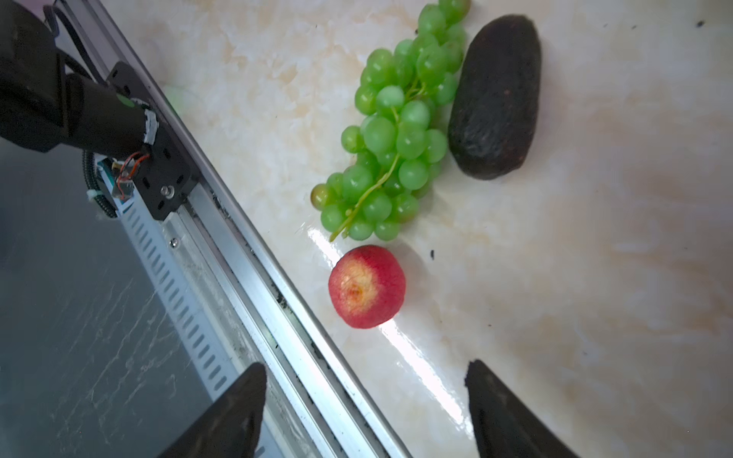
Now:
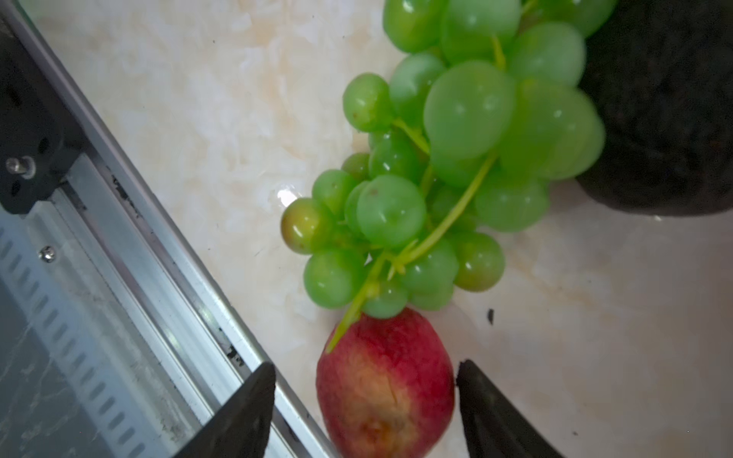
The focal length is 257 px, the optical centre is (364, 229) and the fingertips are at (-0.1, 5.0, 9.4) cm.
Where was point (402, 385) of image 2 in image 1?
[368, 267]
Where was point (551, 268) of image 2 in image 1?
[464, 222]
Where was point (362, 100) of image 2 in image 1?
[350, 138]
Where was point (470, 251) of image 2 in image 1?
[400, 201]
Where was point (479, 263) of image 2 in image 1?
[404, 207]
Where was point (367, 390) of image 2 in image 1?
[351, 270]
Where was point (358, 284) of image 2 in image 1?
[345, 217]
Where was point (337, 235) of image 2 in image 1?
[337, 200]
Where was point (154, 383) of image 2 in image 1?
[230, 320]
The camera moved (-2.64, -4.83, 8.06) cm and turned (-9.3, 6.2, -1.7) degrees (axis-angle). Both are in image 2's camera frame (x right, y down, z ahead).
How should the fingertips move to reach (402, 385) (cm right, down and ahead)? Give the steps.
Match in image 1: (368, 267)
Lens distortion: small
With the camera's turn undone = (368, 267) rotated by (9.3, -6.2, 1.7) degrees = (340, 225)
Parallax in y = 225 - 385 = -160 px
Pixels from centre = 225 - 229 = -4 px
Depth = (focal length * move down - pixels from centre * move ahead) / parallax = (257 * (-4.83) - (-4) * 8.06) / (-160) = (-1241.31 - (-32.24)) / (-160) = -1209.07 / (-160) = 7.6 cm
Right of the camera ≈ 1.1 cm
Down from the camera ≈ 4.3 cm
Offset = (right, down, depth) - fingertips = (1.1, 4.3, 7.6) - (-0.1, 5.0, 9.4) = (1.2, -0.7, -1.8) cm
Would the fingertips close on that exact spot? maybe
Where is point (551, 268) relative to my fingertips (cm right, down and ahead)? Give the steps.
Match in image 1: (464, 222)
Lens distortion: small
With the camera's turn undone = (464, 222) rotated by (9.3, -6.2, 1.7) degrees = (435, 183)
Parallax in x = 435 - 551 = -116 px
Pixels from centre = 435 - 364 = 71 px
Depth = (focal length * move right - pixels from centre * move ahead) / parallax = (257 * (-2.64) - 71 * 8.06) / (-116) = (-678.48 - 572.26) / (-116) = -1250.74 / (-116) = 10.8 cm
Right of the camera = (x - centre x) * depth / focal length = (551 - 364) * 10.8 / 257 = 7.9 cm
Down from the camera = (y - centre y) * depth / focal length = (268 - 229) * 10.8 / 257 = 1.6 cm
Offset = (right, down, depth) - fingertips = (7.9, 1.6, 10.8) - (-0.1, 5.0, 9.4) = (8.0, -3.4, 1.4) cm
Would the fingertips close on that exact spot? no
